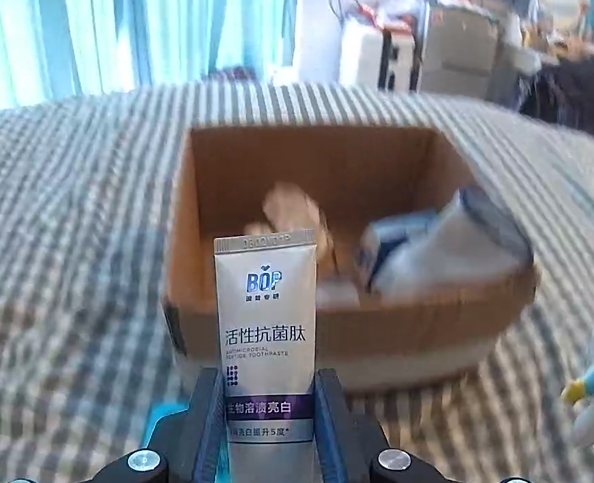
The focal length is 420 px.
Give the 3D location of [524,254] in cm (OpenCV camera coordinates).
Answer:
(13.8, 0.6, 22.7)

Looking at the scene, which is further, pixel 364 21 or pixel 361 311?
pixel 364 21

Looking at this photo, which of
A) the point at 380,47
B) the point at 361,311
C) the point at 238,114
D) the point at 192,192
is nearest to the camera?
the point at 361,311

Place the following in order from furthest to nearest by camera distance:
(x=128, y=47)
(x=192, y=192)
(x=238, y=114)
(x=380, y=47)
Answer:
(x=128, y=47), (x=380, y=47), (x=238, y=114), (x=192, y=192)

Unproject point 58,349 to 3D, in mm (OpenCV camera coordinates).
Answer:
(-164, 73, 249)

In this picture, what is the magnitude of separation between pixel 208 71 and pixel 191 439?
2.40 meters

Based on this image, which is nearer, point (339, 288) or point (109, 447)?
point (109, 447)

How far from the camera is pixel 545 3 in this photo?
5.904 feet

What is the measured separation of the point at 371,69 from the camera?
1765mm

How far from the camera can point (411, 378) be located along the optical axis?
0.26 m

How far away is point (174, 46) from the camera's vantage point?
2.06 meters

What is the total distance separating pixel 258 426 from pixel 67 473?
167 mm

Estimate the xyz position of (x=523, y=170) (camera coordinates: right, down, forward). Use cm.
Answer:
(29.9, -9.7, 49.1)

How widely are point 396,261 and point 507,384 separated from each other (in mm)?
130

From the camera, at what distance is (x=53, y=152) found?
47.5 centimetres

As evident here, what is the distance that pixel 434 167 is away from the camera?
0.35 meters

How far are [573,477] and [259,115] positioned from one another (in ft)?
1.72

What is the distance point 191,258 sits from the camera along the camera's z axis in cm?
27.6

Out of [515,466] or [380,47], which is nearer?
[515,466]

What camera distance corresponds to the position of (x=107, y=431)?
22.4 centimetres

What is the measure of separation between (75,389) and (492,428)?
0.29m

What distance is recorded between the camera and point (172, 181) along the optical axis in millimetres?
430

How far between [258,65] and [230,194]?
2125 mm
